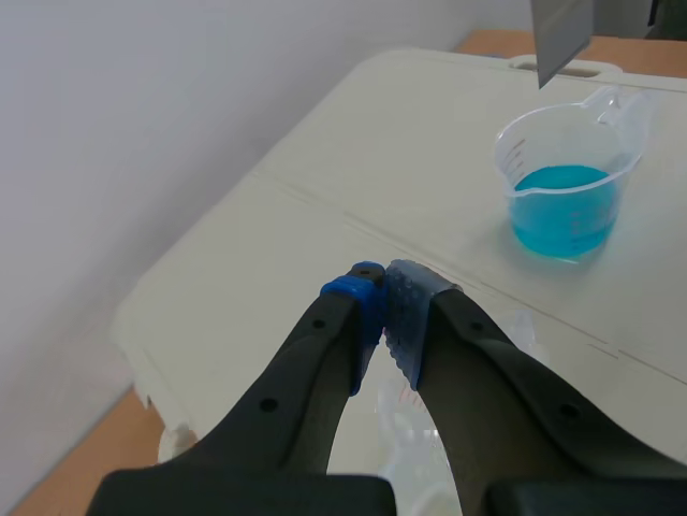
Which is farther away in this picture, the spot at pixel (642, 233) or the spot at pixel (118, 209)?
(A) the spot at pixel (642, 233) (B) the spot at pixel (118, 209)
B
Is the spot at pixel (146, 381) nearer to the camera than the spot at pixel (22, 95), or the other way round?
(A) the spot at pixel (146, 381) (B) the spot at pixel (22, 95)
A
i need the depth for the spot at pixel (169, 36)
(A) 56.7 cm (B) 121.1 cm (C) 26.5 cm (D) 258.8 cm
A
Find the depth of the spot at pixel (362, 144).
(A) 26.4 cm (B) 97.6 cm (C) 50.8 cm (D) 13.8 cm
C
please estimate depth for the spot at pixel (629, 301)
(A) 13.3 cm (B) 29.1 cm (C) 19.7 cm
B
